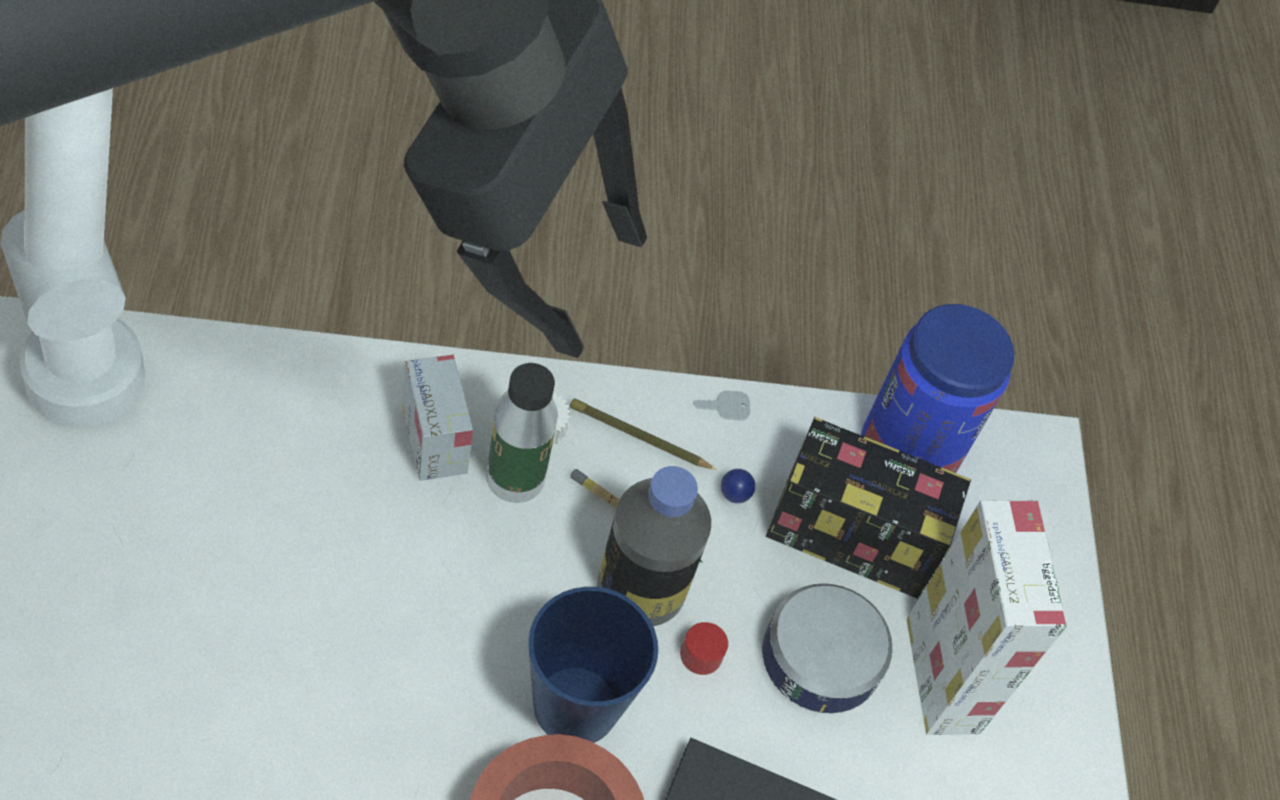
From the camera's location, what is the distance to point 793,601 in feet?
3.840

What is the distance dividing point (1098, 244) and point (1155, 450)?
338 mm

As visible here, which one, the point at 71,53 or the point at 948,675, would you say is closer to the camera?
the point at 71,53

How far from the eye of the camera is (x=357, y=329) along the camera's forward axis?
213.4cm

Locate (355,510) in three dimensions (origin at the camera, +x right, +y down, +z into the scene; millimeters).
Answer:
(-199, 77, 1198)

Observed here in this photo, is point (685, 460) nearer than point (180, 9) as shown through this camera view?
No

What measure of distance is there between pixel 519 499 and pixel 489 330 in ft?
3.164

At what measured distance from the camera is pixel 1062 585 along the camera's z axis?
125.1cm

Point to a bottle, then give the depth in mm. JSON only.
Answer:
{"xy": [657, 542], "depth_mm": 1098}

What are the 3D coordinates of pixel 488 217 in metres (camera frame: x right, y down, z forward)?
(-0.066, -0.079, 0.745)

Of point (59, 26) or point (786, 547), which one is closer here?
point (59, 26)

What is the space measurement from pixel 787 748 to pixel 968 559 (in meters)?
0.180

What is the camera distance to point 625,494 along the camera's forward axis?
1123 millimetres

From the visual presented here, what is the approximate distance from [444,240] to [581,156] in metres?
0.244

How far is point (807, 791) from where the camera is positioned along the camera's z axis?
1110 mm

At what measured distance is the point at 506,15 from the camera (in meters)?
0.683

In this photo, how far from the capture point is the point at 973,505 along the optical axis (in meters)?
1.278

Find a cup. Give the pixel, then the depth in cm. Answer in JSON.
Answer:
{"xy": [589, 660], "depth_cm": 114.5}

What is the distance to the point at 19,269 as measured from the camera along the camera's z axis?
3.584 ft
